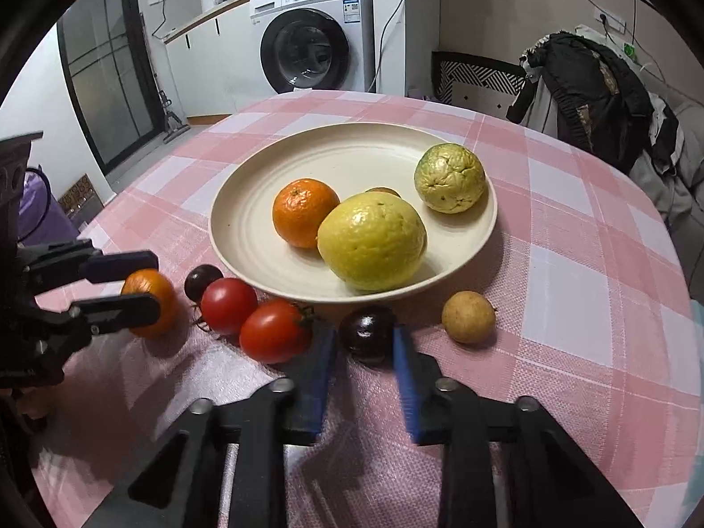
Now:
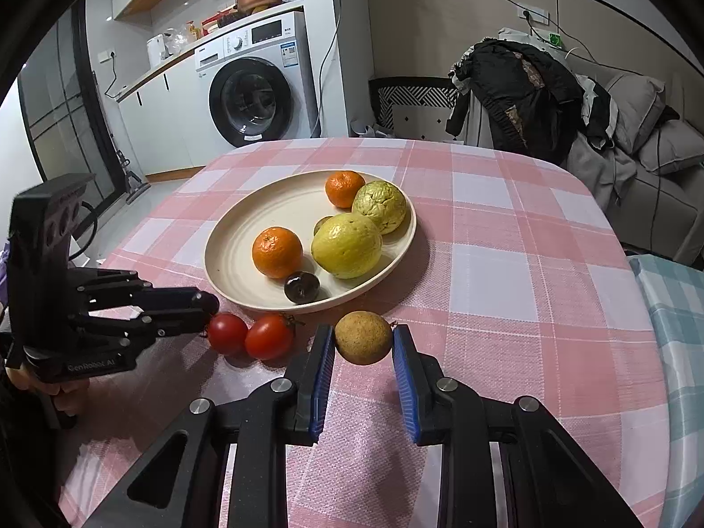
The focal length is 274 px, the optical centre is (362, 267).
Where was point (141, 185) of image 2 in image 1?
[181, 126]
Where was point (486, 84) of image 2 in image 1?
[560, 77]
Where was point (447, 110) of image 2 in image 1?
[509, 97]
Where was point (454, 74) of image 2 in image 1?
[526, 59]
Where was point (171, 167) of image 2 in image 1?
[215, 111]
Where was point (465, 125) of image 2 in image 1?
[527, 115]
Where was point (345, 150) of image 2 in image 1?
[405, 110]
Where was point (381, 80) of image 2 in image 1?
[444, 53]
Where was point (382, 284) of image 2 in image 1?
[441, 282]
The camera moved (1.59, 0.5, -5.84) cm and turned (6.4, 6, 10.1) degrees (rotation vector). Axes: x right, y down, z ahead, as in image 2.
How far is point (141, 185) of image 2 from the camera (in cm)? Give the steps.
In image 1: (181, 126)
Lens distortion: too large to triangulate
Depth ≈ 165.7 cm
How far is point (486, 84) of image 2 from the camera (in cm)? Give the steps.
In image 1: (560, 77)
Lens distortion: too large to triangulate
Depth ≈ 59.8 cm
